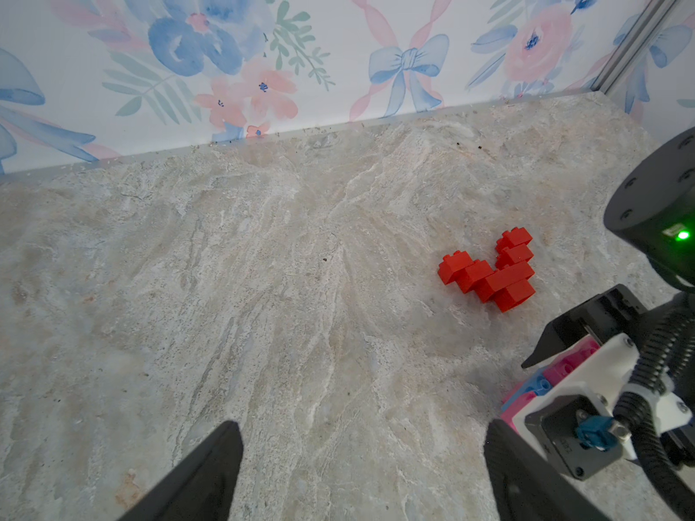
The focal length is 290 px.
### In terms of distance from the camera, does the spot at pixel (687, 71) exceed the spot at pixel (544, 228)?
Yep.

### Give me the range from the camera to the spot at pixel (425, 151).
About 48.6 centimetres.

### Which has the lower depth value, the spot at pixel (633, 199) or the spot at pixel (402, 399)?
The spot at pixel (633, 199).

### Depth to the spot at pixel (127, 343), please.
About 31.4 centimetres.

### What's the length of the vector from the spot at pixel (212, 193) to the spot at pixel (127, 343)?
About 19.9 centimetres.

